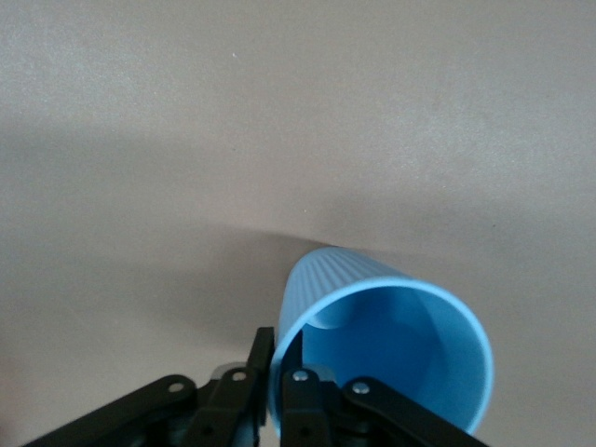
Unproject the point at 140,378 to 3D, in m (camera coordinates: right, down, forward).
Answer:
(-0.103, 0.097, 0.230)

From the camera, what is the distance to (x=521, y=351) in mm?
244

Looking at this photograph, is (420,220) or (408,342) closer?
(408,342)

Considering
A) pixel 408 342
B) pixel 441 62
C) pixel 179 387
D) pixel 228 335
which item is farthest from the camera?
pixel 228 335

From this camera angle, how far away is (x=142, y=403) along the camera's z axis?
0.102m

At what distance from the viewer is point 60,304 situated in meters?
0.216

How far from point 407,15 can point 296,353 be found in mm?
184

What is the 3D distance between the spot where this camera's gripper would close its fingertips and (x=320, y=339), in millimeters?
51

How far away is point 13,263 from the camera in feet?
0.688

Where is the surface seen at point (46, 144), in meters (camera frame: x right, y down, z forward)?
(-0.141, -0.046, 0.197)

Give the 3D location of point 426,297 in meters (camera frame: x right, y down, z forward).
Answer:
(0.060, 0.034, 0.172)

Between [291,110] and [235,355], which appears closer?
[291,110]

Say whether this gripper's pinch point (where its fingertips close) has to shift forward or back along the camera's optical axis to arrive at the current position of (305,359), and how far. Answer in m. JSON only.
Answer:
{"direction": "forward", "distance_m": 0.021}

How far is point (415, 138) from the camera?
21.0 cm

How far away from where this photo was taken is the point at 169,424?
0.346 ft

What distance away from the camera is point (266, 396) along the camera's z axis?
5.02 inches

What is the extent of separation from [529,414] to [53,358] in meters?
0.323

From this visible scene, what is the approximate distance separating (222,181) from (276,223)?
4.0 cm

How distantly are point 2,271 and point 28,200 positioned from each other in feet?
0.153

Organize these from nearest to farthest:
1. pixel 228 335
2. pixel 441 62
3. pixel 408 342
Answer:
1. pixel 408 342
2. pixel 441 62
3. pixel 228 335

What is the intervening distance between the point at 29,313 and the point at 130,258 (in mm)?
72

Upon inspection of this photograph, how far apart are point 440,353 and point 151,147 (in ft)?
0.595

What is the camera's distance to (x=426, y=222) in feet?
0.724

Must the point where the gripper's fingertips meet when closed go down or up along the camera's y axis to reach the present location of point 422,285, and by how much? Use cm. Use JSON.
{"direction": "up", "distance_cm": 4.1}

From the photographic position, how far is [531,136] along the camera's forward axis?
0.702 feet

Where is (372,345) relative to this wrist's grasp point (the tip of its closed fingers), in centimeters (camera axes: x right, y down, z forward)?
(4.9, 0.2, 3.3)

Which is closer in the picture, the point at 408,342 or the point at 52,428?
the point at 408,342
